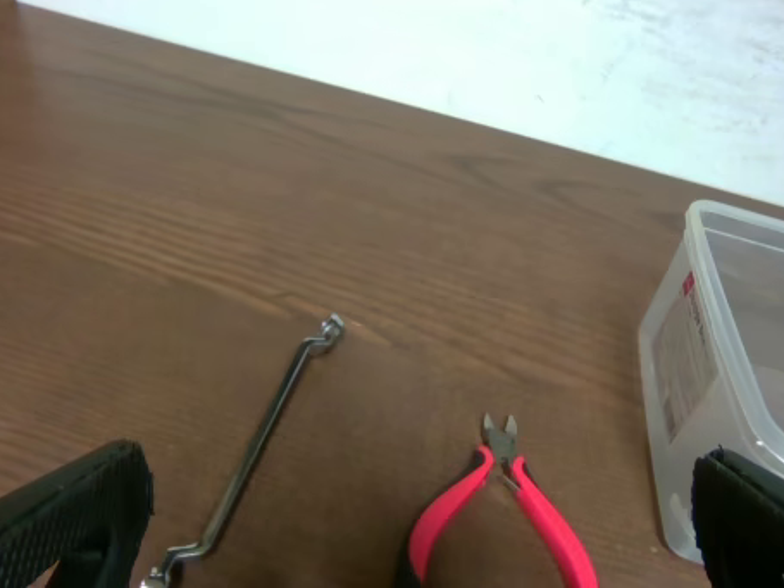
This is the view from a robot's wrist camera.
Can you see if the metal wrench is left of the fingertips?
(A) Yes
(B) No
(A)

Along the approach vector, what's the offset from the TCP to the metal wrench?
(A) 7.7 in
(B) 5.2 in
(A)

